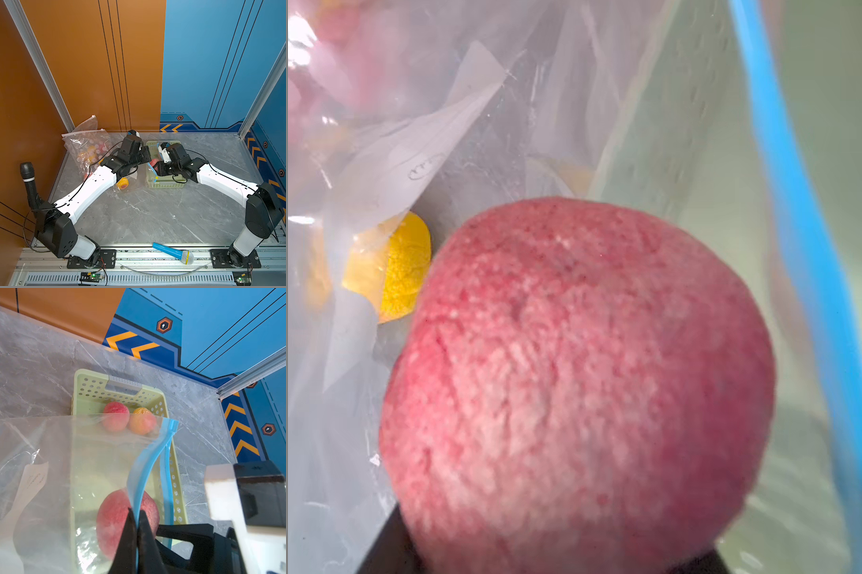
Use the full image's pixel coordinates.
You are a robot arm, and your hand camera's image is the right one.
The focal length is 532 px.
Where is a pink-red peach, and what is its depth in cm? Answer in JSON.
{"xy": [575, 403], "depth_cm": 6.8}
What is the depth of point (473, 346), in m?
0.074
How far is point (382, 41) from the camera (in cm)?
30.6
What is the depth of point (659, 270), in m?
0.078
